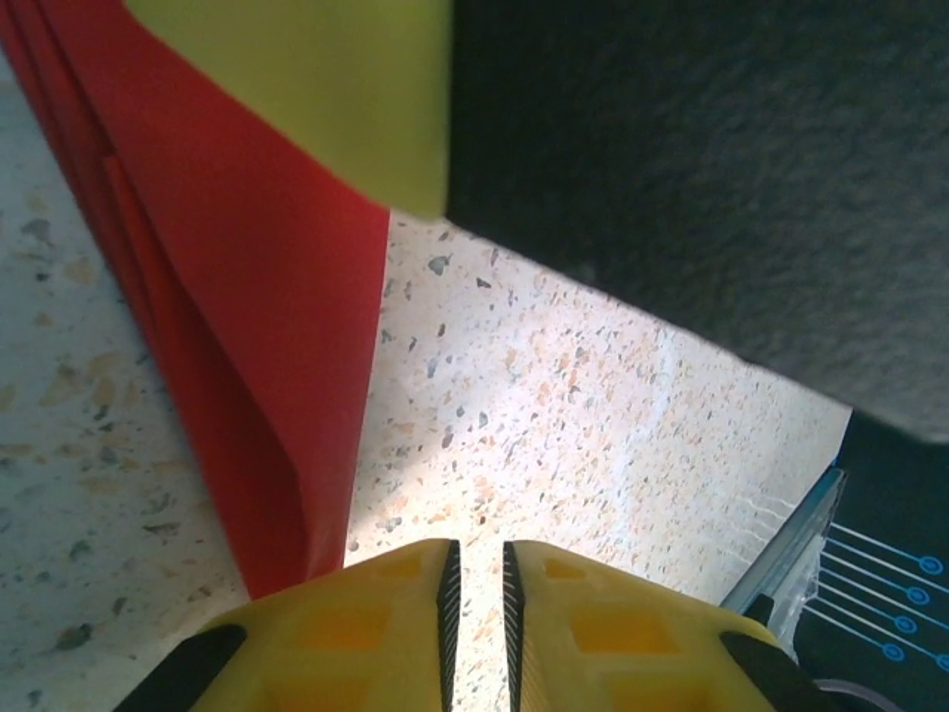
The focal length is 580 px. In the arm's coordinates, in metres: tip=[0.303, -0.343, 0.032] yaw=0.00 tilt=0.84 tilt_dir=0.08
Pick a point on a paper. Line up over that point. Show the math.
Paper: pixel (252, 341)
Where the gripper would land: (396, 509)
Gap right in the image ~ -0.022 m
Gap up in the image ~ 0.040 m
Image right, in the arm's axes = (cos(yaw), sin(yaw)) = (cos(0.00), sin(0.00)) = (1.000, 0.000)
Image up, in the arm's axes = (-sin(yaw), cos(yaw)) = (0.000, 1.000)
Move = gap right * image right + gap up * image up = -0.022 * (1.000, 0.000) + 0.040 * (0.000, 1.000) = (-0.022, 0.040) m
Goal = tip + move = (0.303, -0.343) + (-0.022, 0.040) = (0.281, -0.303) m
Distance to move = sqrt((-0.022)**2 + 0.040**2) = 0.046 m
Lined up to begin with (within 0.02 m)? 0.046 >= 0.02, so no
